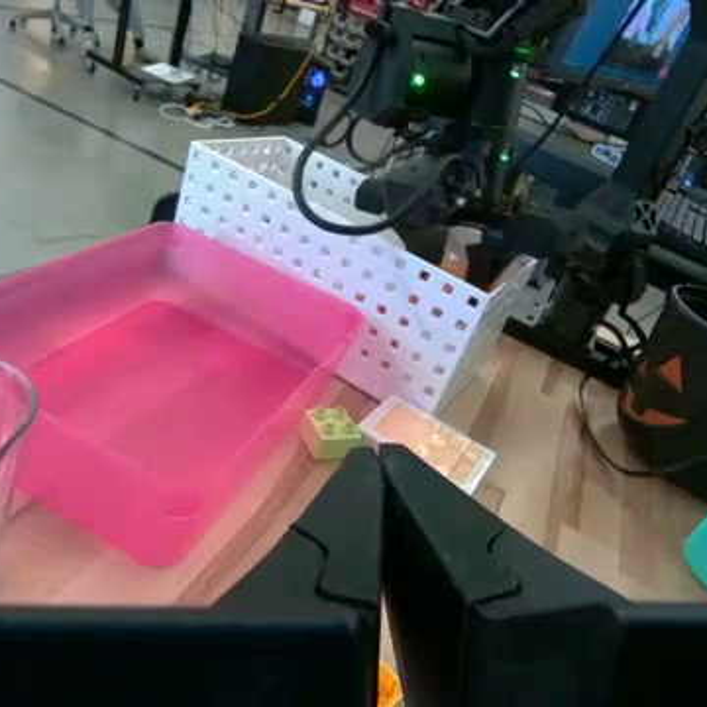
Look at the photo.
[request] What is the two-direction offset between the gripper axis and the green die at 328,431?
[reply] left 5mm; down 137mm
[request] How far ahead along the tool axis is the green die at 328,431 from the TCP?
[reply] about 293mm
